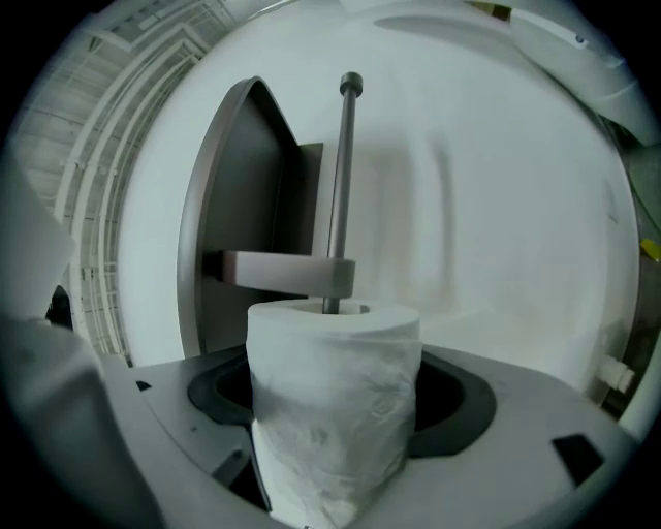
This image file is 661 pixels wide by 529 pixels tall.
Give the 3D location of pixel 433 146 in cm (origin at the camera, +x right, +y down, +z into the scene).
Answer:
(10.7, -13.0, 12.6)

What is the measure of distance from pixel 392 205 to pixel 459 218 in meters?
0.067

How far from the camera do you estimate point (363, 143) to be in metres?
0.142

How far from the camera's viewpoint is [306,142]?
149 mm

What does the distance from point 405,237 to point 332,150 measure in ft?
0.391

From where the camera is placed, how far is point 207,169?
2.44 inches

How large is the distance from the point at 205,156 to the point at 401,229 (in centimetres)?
15.6

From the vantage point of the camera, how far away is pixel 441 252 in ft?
0.418

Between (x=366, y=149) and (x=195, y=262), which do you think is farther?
(x=366, y=149)

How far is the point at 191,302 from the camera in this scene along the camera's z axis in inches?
2.48

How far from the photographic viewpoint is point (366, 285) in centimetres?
13.9

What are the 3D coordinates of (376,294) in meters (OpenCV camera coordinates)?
(0.039, 0.026, 0.137)

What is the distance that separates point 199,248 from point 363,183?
14.5 centimetres

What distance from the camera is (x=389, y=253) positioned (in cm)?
13.6

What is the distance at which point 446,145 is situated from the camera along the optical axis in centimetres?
12.2
